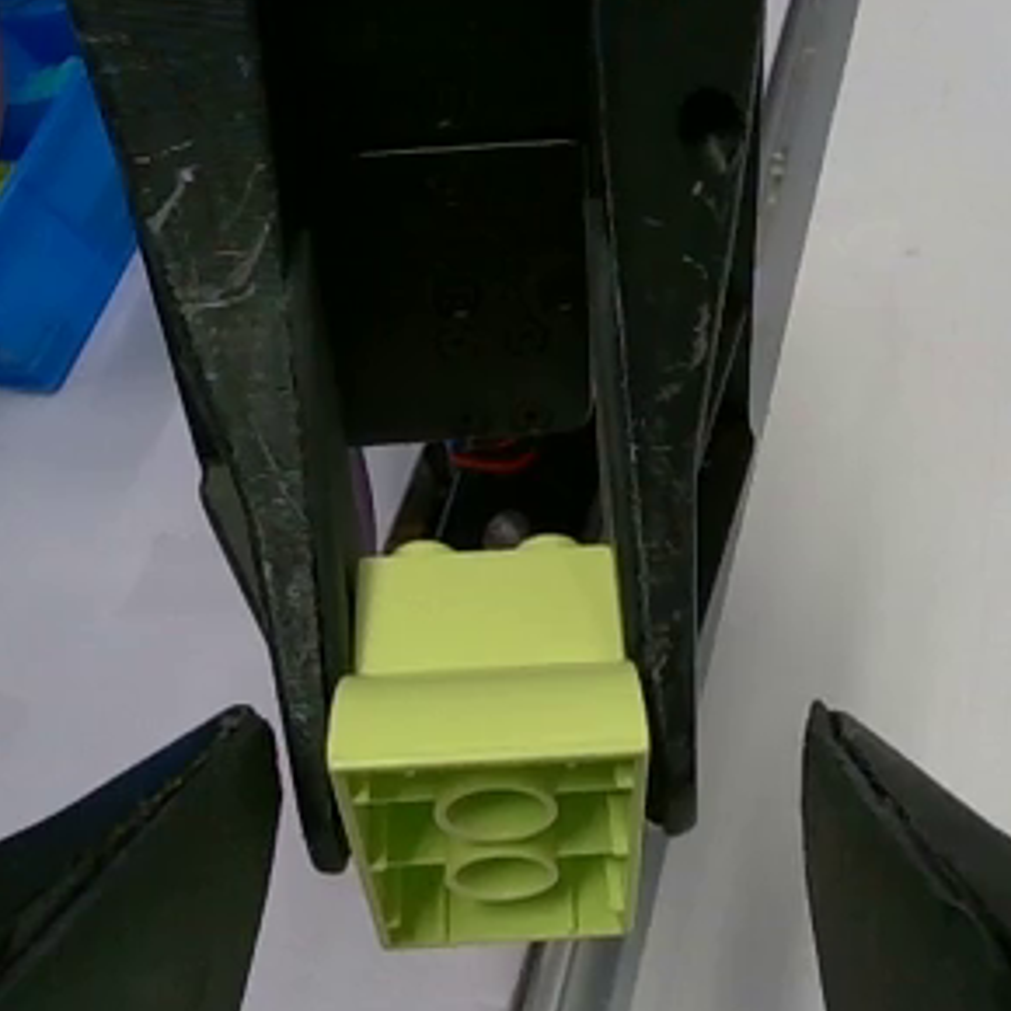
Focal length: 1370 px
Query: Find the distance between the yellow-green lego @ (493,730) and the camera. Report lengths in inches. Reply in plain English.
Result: From the viewpoint of this photo, the yellow-green lego @ (493,730) is 5.5 inches away.
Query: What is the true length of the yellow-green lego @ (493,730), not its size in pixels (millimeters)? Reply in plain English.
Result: In real life, the yellow-green lego @ (493,730) is about 48 millimeters long.
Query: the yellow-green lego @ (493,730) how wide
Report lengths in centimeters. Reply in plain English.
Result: In reality, the yellow-green lego @ (493,730) is 3.2 centimeters wide.
